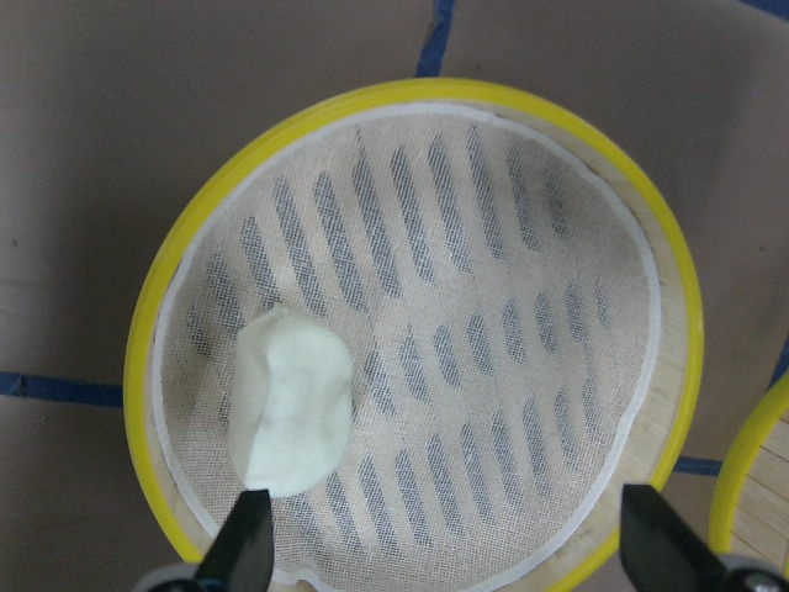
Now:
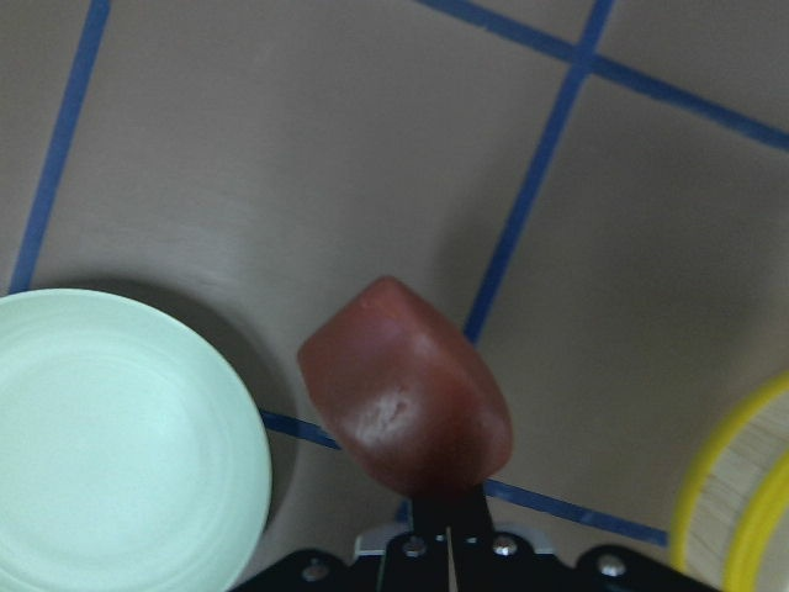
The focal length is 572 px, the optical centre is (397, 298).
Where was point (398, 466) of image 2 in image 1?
moved
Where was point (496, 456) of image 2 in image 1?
moved
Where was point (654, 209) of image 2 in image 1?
out of view
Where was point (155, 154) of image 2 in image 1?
out of view
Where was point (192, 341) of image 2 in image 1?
out of view
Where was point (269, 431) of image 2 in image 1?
out of view
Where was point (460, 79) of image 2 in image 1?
out of view
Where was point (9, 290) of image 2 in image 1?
out of view
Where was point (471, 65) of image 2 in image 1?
out of view
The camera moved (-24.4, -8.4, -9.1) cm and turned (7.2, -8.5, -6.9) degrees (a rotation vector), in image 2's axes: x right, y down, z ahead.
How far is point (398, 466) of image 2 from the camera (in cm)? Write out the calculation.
In image 1: it moved, so can't triangulate
Estimated depth ≈ 14.4 cm
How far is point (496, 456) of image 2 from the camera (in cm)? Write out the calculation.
In image 1: it moved, so can't triangulate
Estimated depth ≈ 14.8 cm
